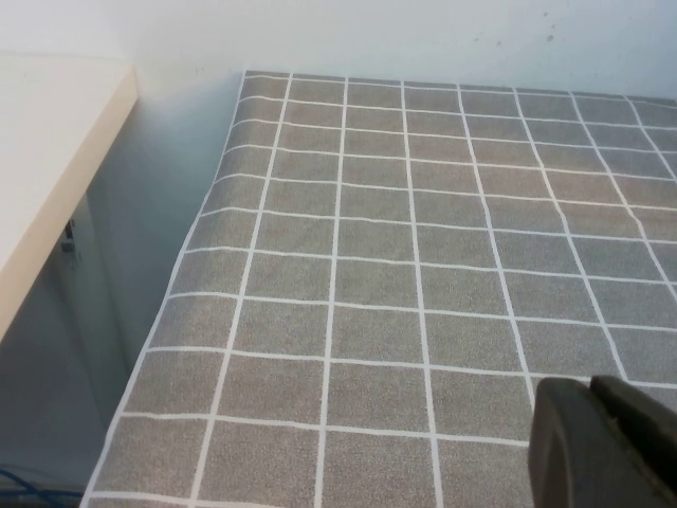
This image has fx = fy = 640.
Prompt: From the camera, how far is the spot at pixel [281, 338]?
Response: 34.4 centimetres

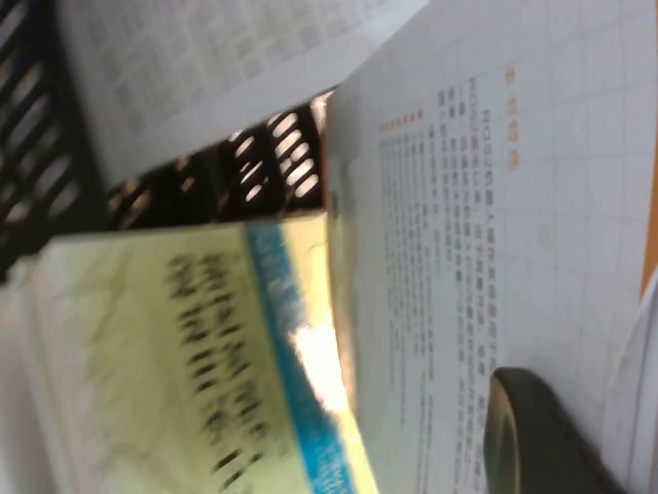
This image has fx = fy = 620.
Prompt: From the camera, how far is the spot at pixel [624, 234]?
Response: 9.9 centimetres

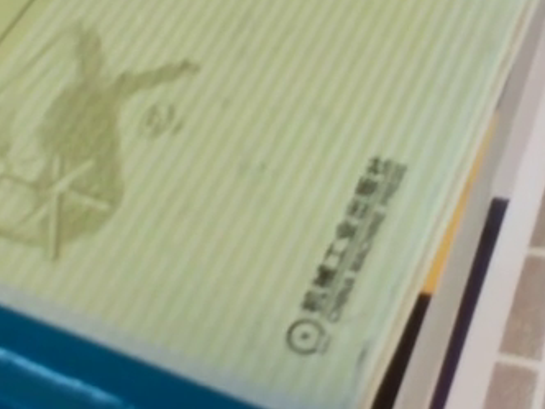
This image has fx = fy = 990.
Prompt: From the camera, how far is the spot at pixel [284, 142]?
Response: 18.8 centimetres

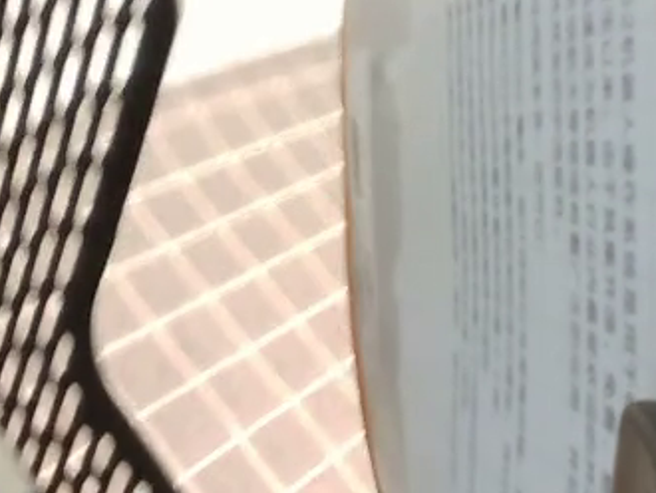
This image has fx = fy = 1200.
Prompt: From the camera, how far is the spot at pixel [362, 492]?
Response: 71.7 centimetres

